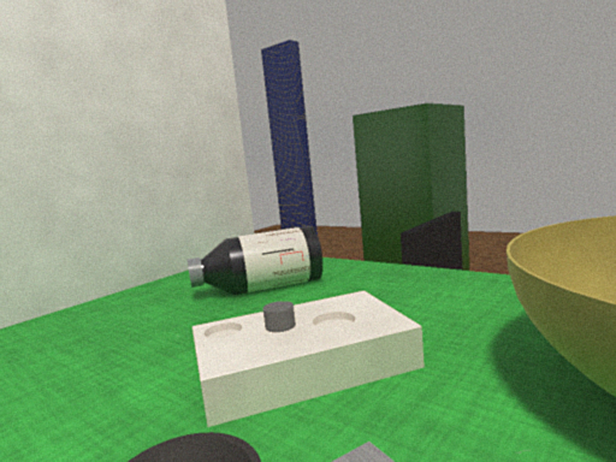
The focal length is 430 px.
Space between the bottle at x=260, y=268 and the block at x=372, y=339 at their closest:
4.6 in
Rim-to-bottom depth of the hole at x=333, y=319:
0.2 in
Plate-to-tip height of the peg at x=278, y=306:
0.6 in
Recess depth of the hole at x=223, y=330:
0.2 in
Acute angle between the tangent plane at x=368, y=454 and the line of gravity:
90 degrees
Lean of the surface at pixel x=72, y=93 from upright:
0 degrees
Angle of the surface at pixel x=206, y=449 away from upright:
40 degrees
